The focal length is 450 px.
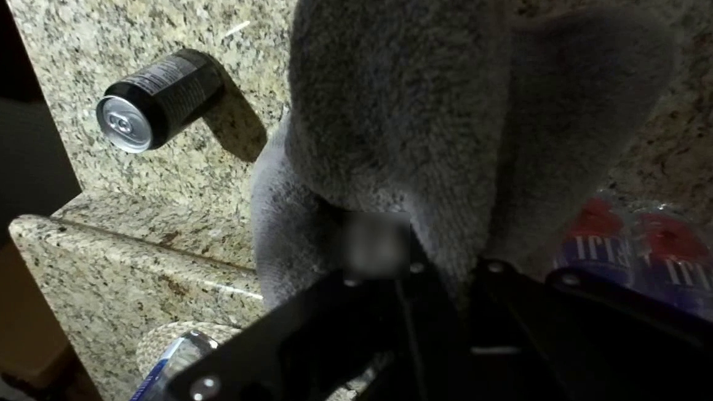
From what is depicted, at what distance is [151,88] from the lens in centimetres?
39.0

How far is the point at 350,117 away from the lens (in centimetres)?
16.1

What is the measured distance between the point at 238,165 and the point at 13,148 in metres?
1.94

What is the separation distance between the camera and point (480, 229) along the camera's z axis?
5.51 inches

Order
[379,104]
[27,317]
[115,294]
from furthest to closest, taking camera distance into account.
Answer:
[27,317] > [115,294] > [379,104]

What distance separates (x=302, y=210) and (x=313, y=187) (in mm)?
12

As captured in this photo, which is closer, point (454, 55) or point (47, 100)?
point (454, 55)

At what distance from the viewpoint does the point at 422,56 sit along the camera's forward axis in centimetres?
13.9

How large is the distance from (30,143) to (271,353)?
7.453 ft

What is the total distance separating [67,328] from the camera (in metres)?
0.67

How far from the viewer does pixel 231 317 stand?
52.2 centimetres

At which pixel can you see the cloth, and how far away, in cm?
(396, 98), 14.8 cm

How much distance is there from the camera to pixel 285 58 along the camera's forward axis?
444mm

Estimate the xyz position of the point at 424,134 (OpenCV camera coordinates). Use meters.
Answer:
(0.022, -0.021, 0.143)

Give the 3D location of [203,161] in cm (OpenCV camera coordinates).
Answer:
(-18.9, -4.8, 55.5)

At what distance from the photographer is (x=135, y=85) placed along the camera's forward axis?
0.39 metres

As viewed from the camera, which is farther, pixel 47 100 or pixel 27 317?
pixel 27 317

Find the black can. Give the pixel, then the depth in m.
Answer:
(162, 98), 0.394 m

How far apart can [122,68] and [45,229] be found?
8.85 inches
